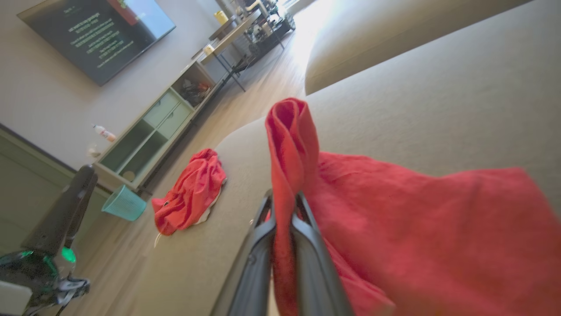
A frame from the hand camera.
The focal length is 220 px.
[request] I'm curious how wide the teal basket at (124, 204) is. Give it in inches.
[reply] 10.5
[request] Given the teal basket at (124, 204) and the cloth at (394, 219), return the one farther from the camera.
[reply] teal basket
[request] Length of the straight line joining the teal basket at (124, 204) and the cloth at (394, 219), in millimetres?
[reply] 2002
